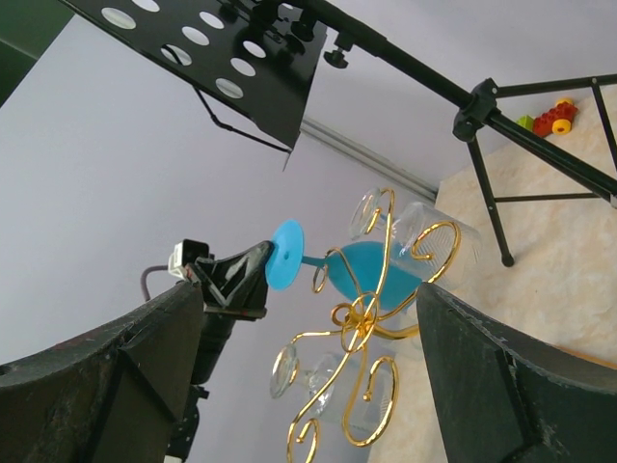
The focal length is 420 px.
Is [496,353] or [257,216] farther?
[257,216]

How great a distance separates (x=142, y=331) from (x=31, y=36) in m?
1.83

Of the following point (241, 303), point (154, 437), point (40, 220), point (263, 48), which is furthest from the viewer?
point (40, 220)

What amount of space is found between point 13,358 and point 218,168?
51.6 cm

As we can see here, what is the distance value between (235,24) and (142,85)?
0.64 m

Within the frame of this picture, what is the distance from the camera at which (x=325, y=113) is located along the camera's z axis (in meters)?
0.98

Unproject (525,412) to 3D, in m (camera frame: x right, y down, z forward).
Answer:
(0.038, 0.032, 0.072)

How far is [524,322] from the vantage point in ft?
1.98

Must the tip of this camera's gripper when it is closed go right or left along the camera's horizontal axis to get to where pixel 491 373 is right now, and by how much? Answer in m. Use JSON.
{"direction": "right", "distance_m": 0.039}

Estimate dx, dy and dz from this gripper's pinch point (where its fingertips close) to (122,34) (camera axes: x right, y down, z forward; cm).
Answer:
(-12.2, -15.2, 12.7)

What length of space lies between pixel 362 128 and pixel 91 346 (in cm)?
94.7

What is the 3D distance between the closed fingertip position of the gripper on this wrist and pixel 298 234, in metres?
0.27

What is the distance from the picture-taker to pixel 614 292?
0.50m

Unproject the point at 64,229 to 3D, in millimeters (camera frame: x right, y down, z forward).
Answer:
(-462, -5, 793)

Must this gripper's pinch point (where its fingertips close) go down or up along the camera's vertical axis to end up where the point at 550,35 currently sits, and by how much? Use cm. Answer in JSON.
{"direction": "up", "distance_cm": 32.2}

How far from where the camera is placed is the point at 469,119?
1.483ft

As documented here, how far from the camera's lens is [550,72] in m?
0.68

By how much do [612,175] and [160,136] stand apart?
826mm

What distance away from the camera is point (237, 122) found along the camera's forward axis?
95.2 centimetres

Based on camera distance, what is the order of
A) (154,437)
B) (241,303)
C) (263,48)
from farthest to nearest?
(241,303), (263,48), (154,437)

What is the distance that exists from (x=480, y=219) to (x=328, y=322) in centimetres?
38.8

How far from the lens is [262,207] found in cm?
93.8

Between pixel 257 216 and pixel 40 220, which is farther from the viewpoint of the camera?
pixel 257 216

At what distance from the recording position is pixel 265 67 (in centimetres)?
35.8

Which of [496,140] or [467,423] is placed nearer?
[467,423]

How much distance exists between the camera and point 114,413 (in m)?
0.09

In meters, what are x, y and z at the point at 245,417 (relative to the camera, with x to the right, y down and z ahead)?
(-0.123, 0.362, 0.811)
